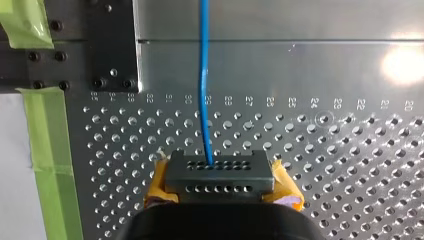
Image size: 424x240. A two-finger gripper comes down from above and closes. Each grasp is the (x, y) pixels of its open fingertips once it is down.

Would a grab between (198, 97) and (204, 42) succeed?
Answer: Yes

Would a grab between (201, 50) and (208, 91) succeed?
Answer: Yes

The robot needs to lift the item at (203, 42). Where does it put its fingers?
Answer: [[202, 90], [203, 14]]

